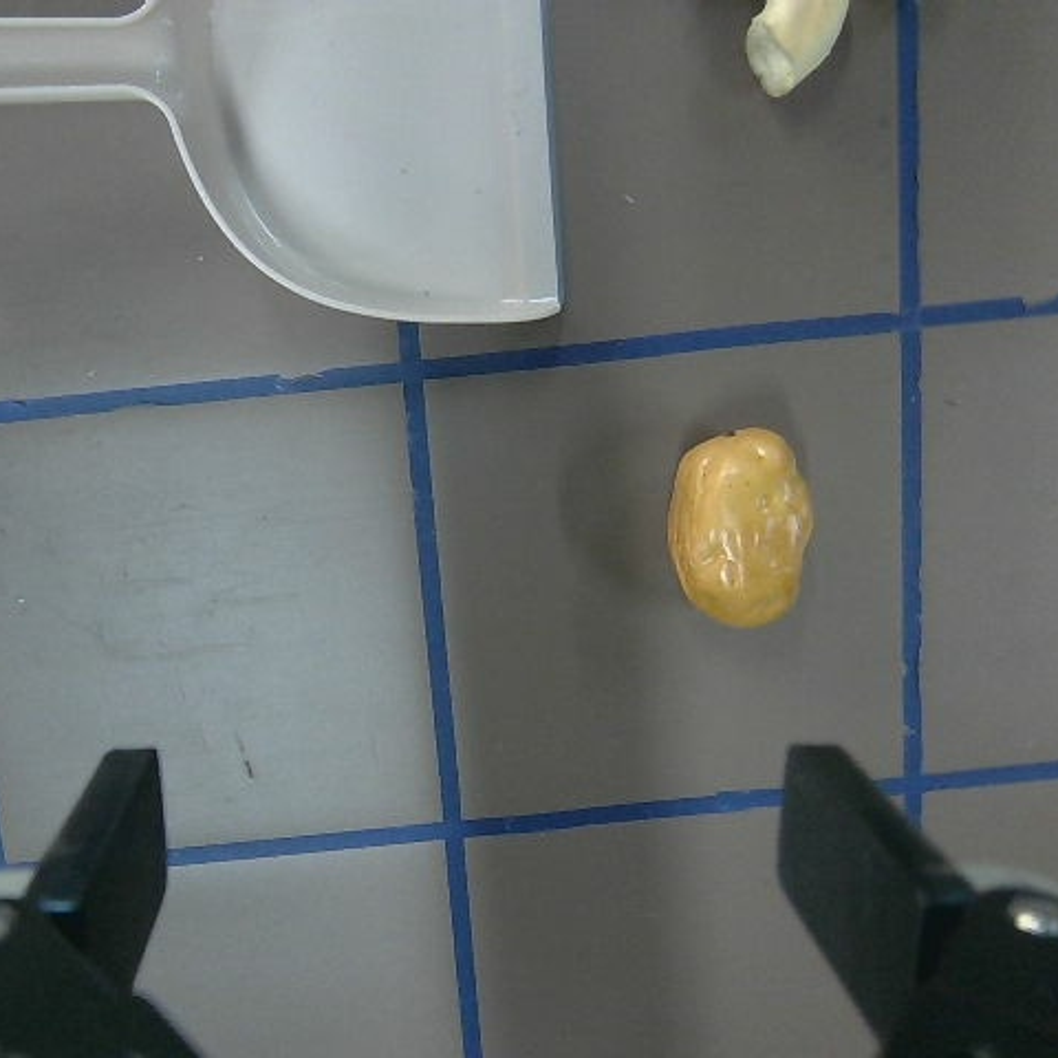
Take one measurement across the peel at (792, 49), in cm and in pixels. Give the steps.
Actual size ≈ 3.6 cm
Endpoints: (746, 49), (832, 49)
Size in the image = 832 − 746 = 86 px
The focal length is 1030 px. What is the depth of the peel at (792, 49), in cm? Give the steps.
Distance = focal length × actual size / size in the image = 1030 × 3.6 / 86 = 43.1 cm
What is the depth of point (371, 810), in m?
0.529
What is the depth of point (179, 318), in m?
0.487
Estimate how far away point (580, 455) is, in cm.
49.8
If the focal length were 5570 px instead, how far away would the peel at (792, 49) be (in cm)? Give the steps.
Distance = focal length × actual size / size in the image = 5570 × 3.6 / 86 = 233.2 cm
